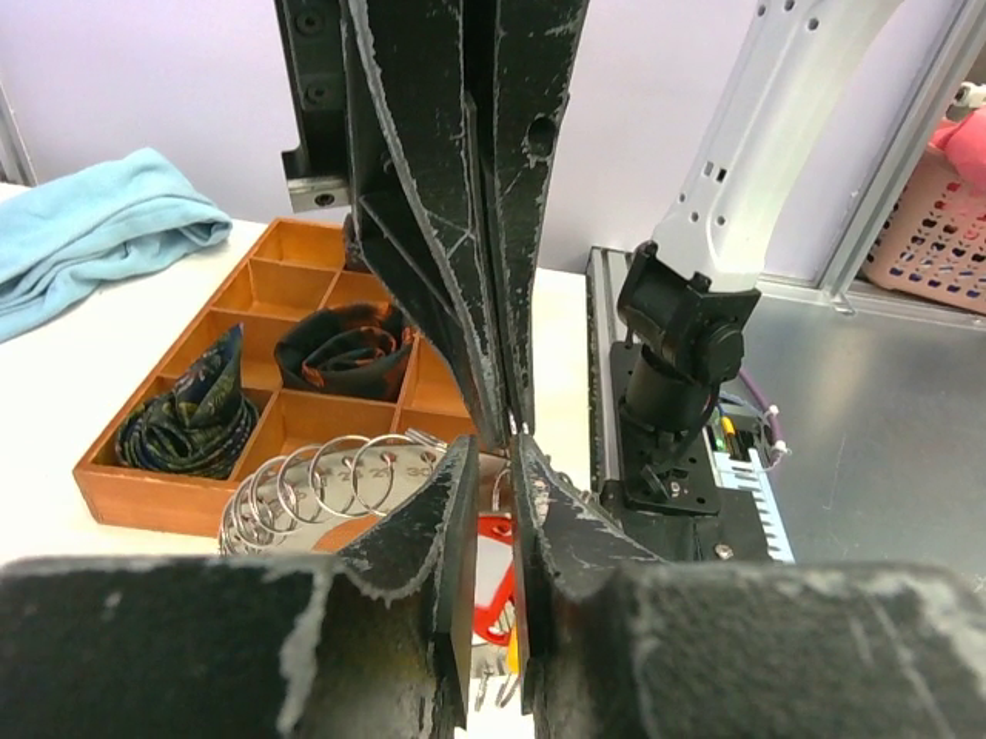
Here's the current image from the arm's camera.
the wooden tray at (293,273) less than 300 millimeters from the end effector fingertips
no
